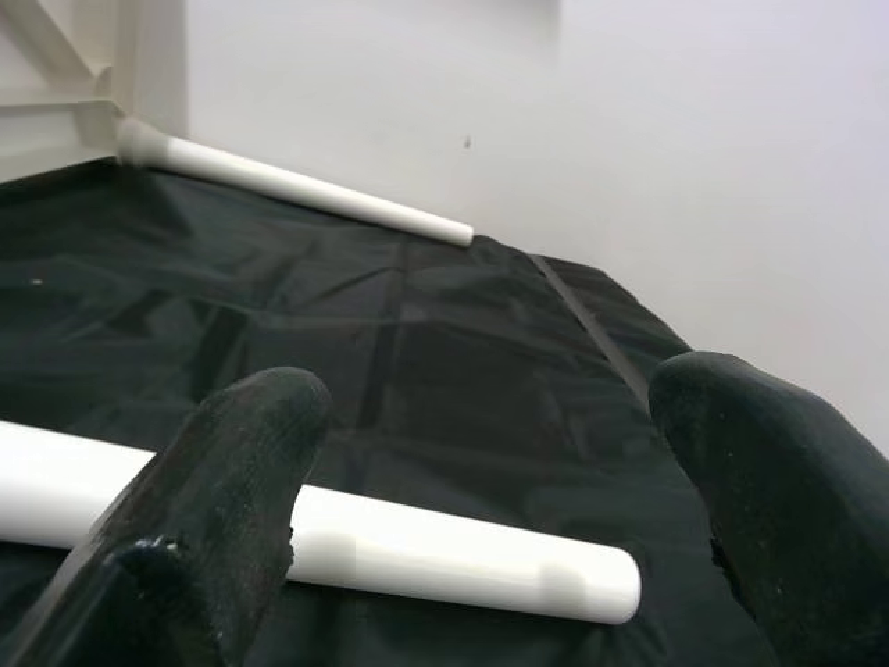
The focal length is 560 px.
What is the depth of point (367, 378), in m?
0.29
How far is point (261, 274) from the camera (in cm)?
37.7
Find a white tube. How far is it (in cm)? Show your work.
Position in the image: (146, 146)
Endpoints: (118, 136), (459, 245)
Apparent size = sqrt((459 - 118)**2 + (245 - 136)**2) = 358 px
Real size ~ 35.4 cm
Distance from the camera = focal length * real size / apparent size = 560 * 35.4 / 358 = 55.4 cm
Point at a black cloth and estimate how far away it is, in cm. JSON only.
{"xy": [153, 288], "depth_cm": 30.8}
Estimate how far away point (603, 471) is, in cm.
27.8
